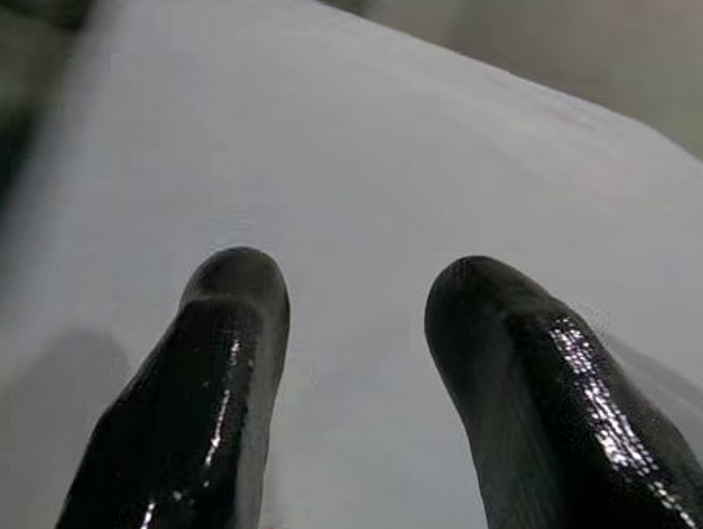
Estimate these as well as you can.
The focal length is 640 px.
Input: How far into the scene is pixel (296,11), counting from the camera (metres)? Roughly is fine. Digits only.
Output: 0.66
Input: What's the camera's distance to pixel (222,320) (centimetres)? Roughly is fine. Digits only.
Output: 7
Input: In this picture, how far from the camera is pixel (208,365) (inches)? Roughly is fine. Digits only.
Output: 3
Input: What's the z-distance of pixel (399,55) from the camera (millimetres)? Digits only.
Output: 676
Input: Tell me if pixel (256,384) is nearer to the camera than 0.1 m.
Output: yes
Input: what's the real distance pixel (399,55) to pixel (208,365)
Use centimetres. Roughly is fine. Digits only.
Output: 66
